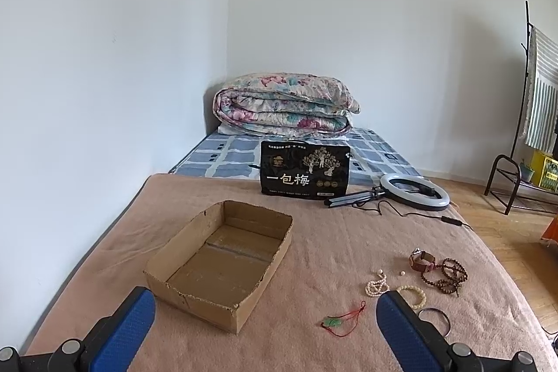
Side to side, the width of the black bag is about 15.4cm.
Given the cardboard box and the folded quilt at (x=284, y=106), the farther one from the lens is the folded quilt.
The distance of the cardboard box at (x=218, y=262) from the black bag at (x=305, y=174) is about 34.6cm.
